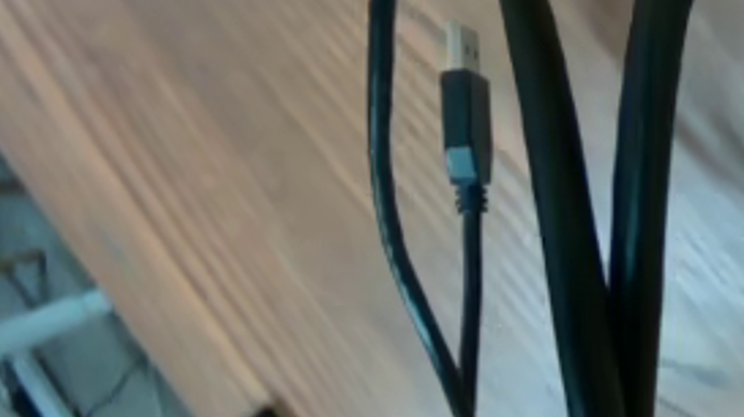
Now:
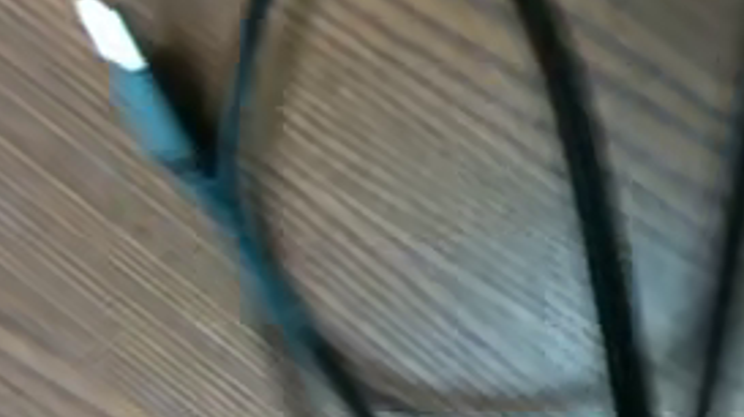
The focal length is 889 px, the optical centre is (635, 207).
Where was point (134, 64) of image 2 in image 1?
out of view
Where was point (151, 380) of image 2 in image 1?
out of view
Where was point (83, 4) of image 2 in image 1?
out of view
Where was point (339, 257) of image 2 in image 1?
out of view
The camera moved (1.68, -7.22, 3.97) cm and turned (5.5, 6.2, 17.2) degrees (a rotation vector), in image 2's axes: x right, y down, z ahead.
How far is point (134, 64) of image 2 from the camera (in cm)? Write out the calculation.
In image 1: out of view, so can't triangulate
Depth ≈ 19.2 cm
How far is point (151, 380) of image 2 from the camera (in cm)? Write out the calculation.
In image 1: out of view, so can't triangulate
Depth ≈ 22.9 cm
